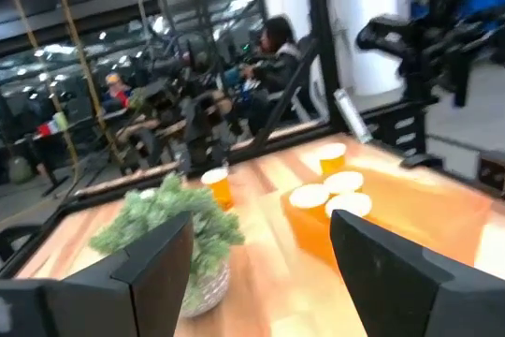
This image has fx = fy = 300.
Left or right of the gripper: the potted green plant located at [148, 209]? left
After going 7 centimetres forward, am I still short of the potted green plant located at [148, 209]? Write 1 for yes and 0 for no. 1
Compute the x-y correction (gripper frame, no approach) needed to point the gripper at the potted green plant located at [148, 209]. left 9.7 centimetres; down 7.9 centimetres
